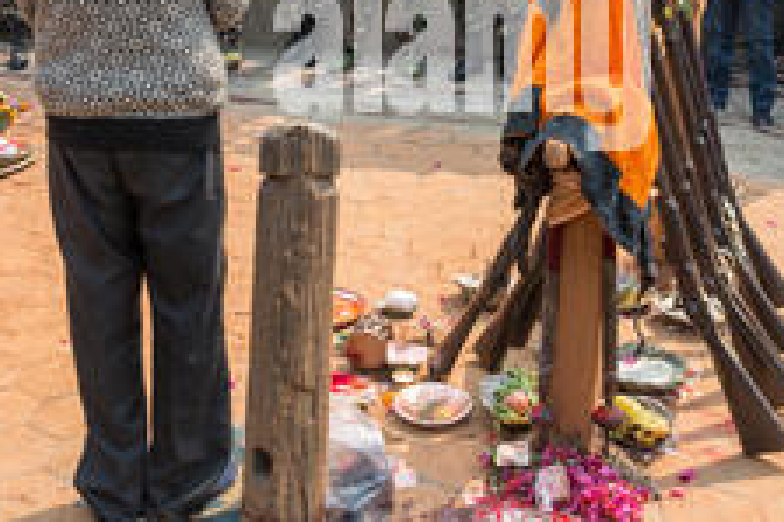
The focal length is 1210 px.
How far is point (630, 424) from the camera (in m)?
3.765
